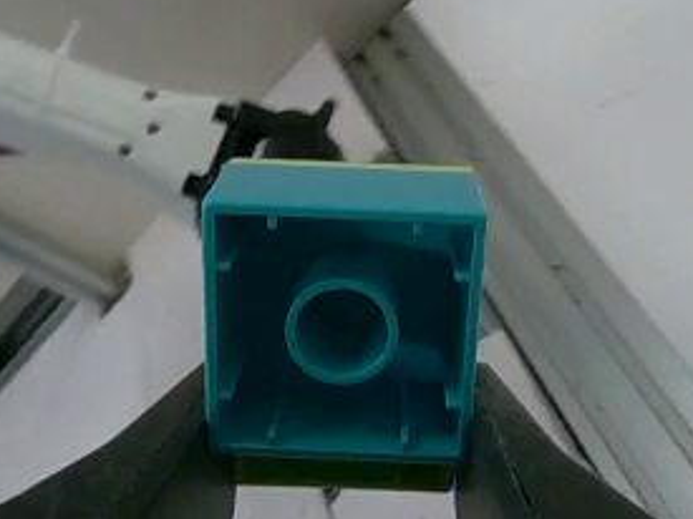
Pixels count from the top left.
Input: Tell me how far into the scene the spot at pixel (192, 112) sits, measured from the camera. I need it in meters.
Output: Around 0.545 m
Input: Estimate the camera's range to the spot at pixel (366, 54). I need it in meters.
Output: Around 0.831 m
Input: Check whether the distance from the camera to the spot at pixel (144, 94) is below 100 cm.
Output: Yes
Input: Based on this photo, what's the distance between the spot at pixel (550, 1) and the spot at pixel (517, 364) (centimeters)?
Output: Around 27.0 cm
